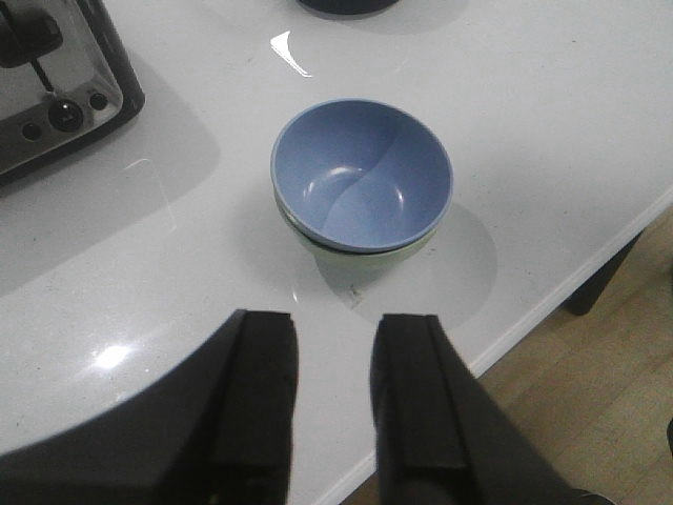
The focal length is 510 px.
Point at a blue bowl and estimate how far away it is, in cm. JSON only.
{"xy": [363, 176], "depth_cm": 43.6}
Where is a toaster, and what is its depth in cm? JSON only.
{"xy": [70, 89], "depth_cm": 44.5}
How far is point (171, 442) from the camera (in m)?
0.068
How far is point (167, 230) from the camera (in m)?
0.438
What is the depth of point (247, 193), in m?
0.461
